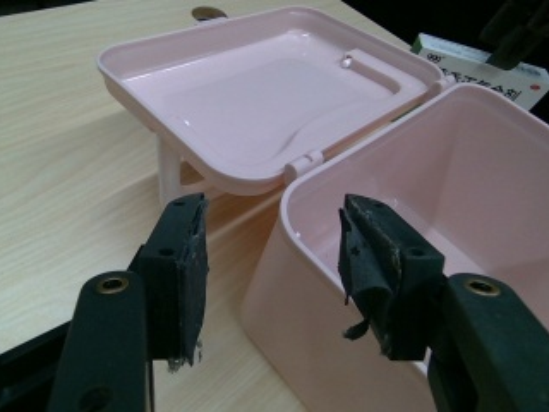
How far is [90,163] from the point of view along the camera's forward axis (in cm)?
30.3

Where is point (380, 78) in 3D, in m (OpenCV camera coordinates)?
(0.084, -0.103, 0.306)

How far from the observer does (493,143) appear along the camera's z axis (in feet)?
0.943

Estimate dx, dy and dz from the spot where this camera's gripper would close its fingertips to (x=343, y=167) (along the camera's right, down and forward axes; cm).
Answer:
(3.7, -2.8, 9.1)

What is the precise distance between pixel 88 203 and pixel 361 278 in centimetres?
25.5

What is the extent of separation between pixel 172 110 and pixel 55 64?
0.228m

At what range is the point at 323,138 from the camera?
0.226 meters

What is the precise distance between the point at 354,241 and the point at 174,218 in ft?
0.149

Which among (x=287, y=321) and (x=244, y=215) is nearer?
(x=287, y=321)

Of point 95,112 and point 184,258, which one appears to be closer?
point 184,258

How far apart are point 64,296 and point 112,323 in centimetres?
21.4

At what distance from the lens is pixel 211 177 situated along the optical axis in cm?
18.7

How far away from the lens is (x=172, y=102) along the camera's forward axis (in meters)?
0.238

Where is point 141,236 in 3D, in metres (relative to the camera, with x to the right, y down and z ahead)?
(-0.101, 0.023, 0.276)

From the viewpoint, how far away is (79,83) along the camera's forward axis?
358 mm

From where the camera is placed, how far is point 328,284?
0.150 meters

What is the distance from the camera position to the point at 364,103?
273 millimetres

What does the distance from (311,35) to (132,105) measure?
19.6cm

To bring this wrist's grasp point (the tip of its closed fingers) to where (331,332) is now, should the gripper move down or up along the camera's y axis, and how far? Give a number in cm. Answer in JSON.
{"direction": "down", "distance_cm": 4.9}

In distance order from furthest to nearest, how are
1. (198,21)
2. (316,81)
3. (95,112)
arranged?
(198,21) > (95,112) > (316,81)

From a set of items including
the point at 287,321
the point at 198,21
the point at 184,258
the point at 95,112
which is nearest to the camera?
the point at 184,258

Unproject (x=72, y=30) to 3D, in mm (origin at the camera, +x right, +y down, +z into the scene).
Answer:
(-232, -203, 409)

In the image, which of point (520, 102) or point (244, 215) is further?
point (520, 102)

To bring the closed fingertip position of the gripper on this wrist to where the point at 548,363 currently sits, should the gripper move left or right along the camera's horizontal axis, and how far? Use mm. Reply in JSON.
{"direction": "right", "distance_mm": 38}

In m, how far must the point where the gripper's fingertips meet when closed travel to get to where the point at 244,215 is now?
0.201

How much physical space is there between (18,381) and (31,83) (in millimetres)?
374

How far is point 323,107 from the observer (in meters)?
0.271
